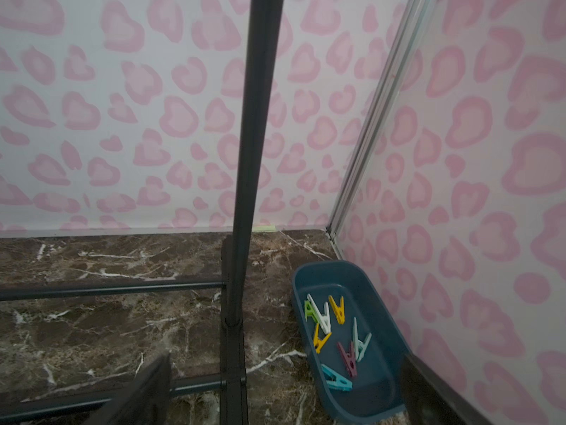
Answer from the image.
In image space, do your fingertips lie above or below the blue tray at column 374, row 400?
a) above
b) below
a) above
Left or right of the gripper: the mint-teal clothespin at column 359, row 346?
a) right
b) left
a) right
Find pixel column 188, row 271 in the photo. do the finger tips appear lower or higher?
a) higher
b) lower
b) lower
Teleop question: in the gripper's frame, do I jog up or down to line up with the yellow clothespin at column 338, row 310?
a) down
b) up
a) down
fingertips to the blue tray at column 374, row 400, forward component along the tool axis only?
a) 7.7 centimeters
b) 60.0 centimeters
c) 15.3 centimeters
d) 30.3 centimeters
c) 15.3 centimeters
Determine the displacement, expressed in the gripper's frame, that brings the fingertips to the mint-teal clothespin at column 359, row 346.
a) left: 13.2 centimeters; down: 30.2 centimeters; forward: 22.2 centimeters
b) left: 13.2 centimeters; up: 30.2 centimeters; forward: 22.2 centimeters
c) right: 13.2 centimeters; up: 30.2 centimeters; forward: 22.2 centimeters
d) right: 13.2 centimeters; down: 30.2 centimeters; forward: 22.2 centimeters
d) right: 13.2 centimeters; down: 30.2 centimeters; forward: 22.2 centimeters
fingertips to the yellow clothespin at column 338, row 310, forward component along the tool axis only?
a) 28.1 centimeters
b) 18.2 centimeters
a) 28.1 centimeters
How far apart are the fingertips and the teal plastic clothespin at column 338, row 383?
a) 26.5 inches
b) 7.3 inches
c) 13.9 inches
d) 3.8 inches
c) 13.9 inches
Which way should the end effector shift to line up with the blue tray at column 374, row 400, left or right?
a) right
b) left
a) right
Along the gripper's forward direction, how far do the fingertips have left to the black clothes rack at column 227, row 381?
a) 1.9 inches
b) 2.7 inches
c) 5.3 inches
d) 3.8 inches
c) 5.3 inches
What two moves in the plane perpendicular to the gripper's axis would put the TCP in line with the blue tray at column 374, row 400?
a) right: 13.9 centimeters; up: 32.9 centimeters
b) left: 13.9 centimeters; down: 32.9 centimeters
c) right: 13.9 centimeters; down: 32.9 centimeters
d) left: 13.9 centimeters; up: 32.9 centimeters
c) right: 13.9 centimeters; down: 32.9 centimeters
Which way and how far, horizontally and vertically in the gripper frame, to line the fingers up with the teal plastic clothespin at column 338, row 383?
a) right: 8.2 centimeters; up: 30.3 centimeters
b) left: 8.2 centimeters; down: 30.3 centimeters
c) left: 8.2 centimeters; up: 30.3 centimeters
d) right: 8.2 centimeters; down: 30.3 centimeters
d) right: 8.2 centimeters; down: 30.3 centimeters
